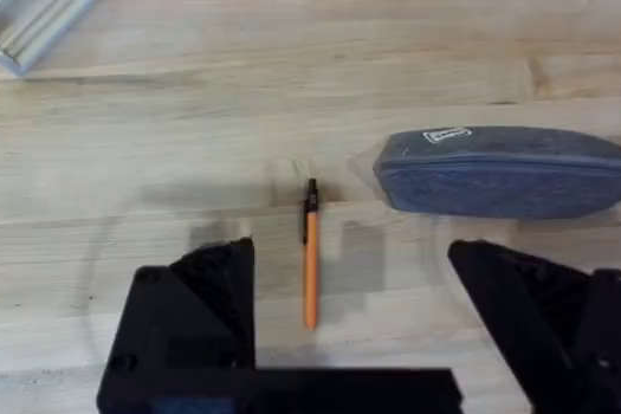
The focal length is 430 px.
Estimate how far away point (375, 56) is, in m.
0.43
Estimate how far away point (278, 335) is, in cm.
42.0
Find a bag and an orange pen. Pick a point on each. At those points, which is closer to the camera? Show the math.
Bag: pixel (506, 174), depth ≈ 35.0 cm
Orange pen: pixel (311, 266), depth ≈ 41.6 cm
Depths: 35.0 < 41.6
Answer: bag
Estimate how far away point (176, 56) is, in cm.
42.1
